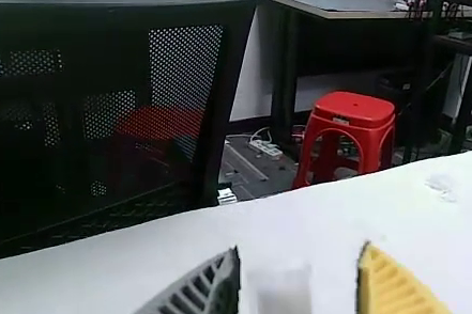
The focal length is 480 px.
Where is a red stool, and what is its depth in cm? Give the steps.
Location: (346, 132)
Edges: (303, 136), (392, 154)
Size in pixels = √((392 − 303)² + (154 − 136)²) = 91 px
True size ≈ 37.6 cm
Depth = focal length × true size ÷ size in pixels = 480 × 37.6 ÷ 91 = 198.3 cm
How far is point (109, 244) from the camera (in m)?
0.42
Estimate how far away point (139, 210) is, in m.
0.60
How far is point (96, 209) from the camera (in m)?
0.55
